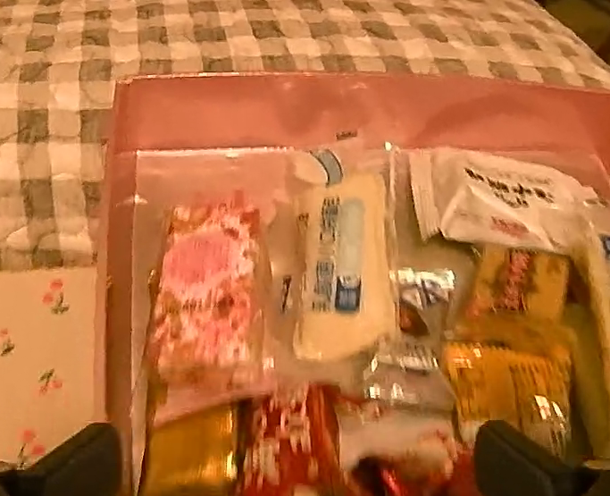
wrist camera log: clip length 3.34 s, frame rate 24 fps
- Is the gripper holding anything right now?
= No, it looks empty
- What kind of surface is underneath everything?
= Checked, quilted fabric
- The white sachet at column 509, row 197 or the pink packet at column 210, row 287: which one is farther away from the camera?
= white sachet
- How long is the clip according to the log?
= 3.34 s
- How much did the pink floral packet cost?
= The photo doesn't show what it cost, so I can't tell.
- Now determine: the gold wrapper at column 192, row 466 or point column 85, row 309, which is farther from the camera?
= point column 85, row 309
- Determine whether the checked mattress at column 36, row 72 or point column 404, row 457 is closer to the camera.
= point column 404, row 457
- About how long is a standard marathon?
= About 42 kilometres
